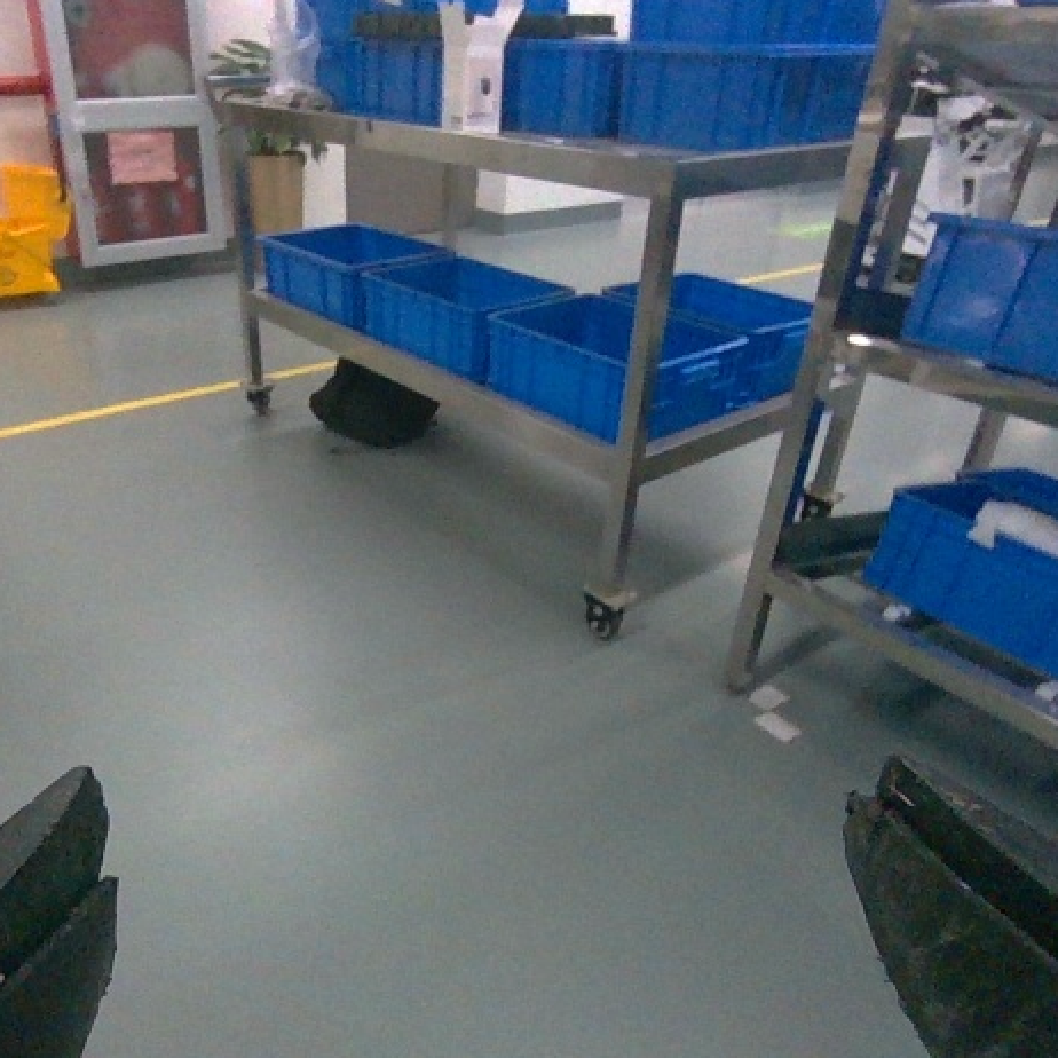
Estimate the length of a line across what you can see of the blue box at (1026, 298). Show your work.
Real size ≈ 17.7 cm
Opposite edges: (1010, 369), (1042, 229)
Apparent size = sqrt((1042 - 1010)^2 + (369 - 229)^2) = 144 px
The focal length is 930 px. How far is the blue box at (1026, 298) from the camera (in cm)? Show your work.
Distance = focal length * real size / apparent size = 930 * 17.7 / 144 = 114.3 cm
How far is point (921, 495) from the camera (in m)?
1.560
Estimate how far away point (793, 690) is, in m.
1.746
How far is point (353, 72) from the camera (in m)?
2.250
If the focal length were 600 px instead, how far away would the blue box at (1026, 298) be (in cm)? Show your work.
Distance = focal length * real size / apparent size = 600 * 17.7 / 144 = 73.8 cm
